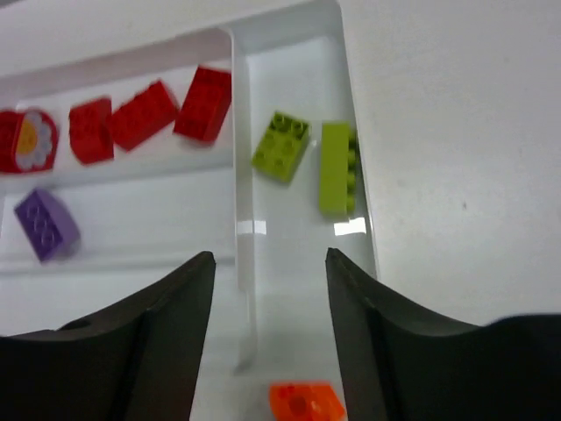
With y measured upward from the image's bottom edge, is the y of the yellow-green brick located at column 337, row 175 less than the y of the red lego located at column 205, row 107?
yes
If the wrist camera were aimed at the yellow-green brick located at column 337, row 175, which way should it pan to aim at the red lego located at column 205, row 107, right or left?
left
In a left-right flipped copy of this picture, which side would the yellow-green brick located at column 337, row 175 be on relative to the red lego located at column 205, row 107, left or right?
left
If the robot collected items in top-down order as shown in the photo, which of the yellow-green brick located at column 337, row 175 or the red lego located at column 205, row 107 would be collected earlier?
the red lego
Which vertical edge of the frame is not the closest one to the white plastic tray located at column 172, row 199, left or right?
right
